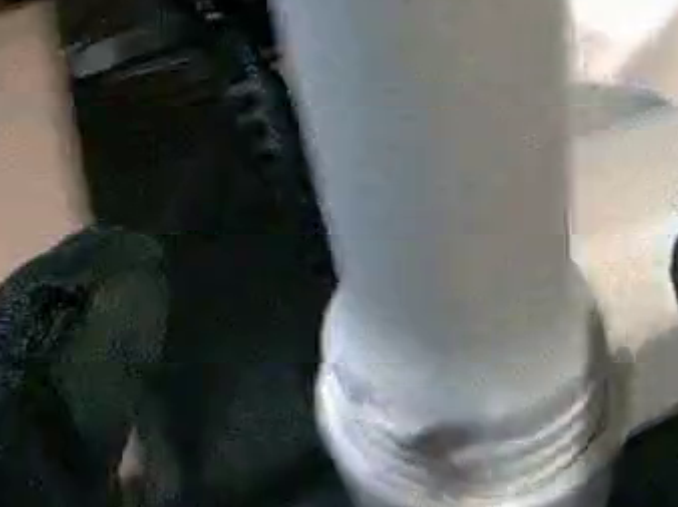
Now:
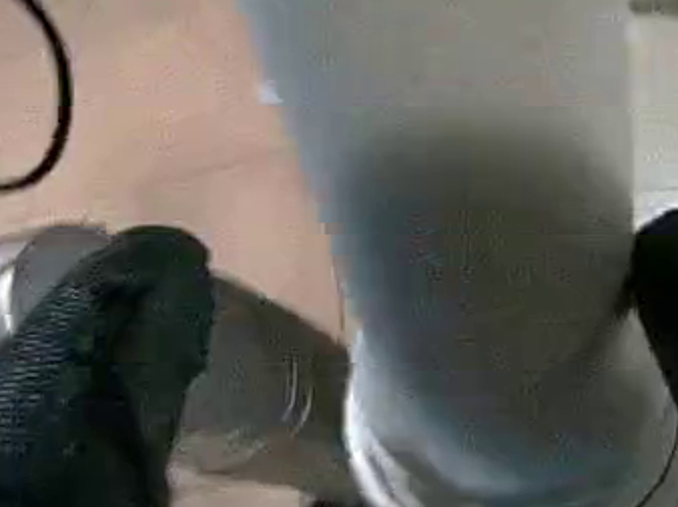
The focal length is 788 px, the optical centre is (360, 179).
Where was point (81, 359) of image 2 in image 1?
on the gripper
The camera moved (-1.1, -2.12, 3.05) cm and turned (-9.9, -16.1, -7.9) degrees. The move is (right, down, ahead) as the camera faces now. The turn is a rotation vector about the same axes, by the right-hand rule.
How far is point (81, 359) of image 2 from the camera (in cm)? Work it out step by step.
Same point in image 1: it moves with the camera, so can't triangulate
Estimated depth ≈ 7.5 cm
